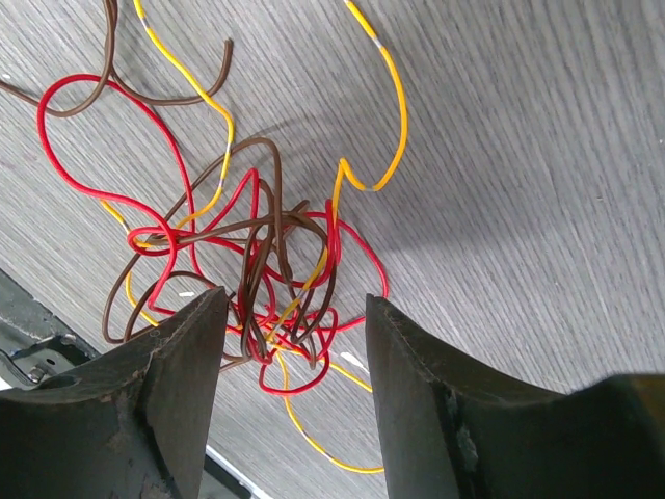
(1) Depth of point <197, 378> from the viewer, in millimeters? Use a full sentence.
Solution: The z-distance from the camera to point <197, 378> is 107mm.
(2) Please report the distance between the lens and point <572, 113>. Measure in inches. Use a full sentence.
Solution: From where the picture was taken, point <572, 113> is about 5.0in away.
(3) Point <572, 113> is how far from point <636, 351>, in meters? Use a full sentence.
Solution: The vector from point <636, 351> to point <572, 113> has a length of 0.104m.
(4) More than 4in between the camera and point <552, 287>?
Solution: yes
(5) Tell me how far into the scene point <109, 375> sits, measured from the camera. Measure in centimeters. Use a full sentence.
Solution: Point <109, 375> sits 7.5cm from the camera.
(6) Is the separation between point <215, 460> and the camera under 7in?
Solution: no
